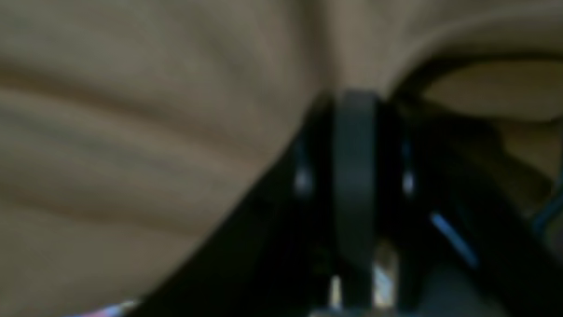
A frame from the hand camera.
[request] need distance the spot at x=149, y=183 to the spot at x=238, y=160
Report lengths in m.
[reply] 0.029 m.
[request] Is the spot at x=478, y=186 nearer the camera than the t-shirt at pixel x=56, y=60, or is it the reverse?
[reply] The spot at x=478, y=186.
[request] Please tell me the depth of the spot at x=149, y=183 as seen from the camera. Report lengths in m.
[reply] 0.169 m.
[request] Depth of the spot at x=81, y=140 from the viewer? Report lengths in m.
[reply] 0.173 m.
